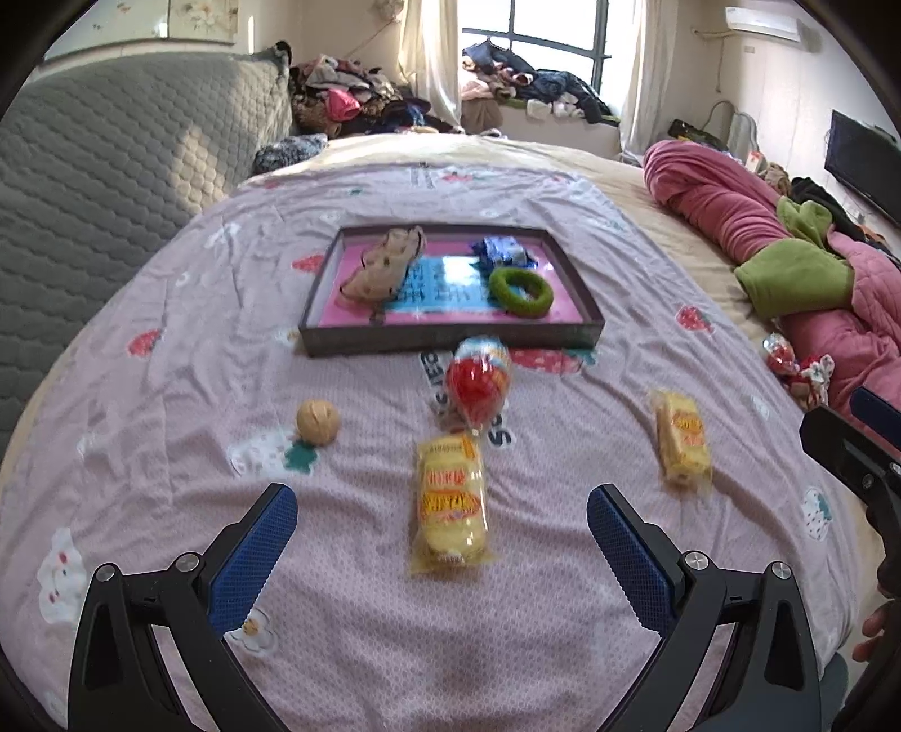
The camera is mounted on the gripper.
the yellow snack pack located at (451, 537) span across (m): 0.04
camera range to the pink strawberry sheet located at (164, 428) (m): 0.24
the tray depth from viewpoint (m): 0.37
